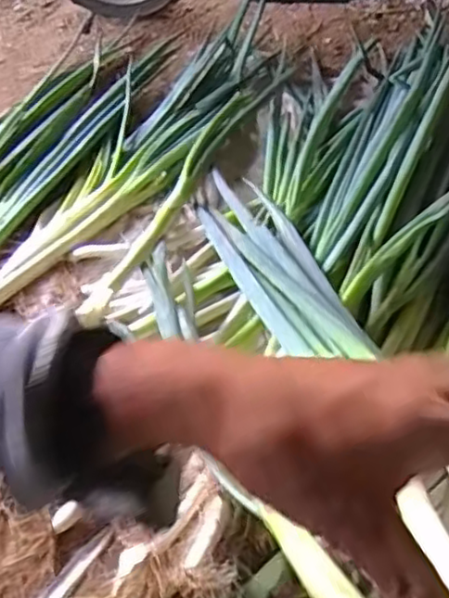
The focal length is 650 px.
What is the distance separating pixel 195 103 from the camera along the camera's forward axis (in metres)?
1.096

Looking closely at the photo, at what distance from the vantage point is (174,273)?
0.913 m

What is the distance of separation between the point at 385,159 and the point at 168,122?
0.396 metres

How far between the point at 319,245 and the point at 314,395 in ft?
1.869

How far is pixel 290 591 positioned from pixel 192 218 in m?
0.508

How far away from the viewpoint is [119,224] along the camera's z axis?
997 millimetres

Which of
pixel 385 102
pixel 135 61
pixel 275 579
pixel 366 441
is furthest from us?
pixel 135 61

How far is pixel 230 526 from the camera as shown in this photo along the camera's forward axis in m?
0.709

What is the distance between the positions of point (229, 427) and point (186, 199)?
746 mm

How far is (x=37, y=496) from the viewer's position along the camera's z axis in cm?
31.4

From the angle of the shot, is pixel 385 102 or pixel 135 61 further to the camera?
pixel 135 61

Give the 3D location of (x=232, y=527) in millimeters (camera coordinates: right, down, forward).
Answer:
(7, 223, 713)

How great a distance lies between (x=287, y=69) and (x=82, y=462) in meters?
1.009

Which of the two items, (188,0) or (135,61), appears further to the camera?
(188,0)

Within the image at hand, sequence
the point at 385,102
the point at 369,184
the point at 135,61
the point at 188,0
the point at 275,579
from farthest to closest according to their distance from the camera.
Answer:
the point at 188,0 → the point at 135,61 → the point at 385,102 → the point at 369,184 → the point at 275,579

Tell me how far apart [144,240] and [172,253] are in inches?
2.20

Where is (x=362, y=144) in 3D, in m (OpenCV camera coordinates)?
(0.198, -0.222, 0.915)

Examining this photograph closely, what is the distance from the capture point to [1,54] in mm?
1299

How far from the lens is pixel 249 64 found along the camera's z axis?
3.866 feet

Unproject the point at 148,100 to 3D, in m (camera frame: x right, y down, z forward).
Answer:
(-0.139, -0.364, 1.154)

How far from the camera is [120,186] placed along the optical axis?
100.6cm

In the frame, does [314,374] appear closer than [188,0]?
Yes

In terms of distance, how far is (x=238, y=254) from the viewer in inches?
33.45
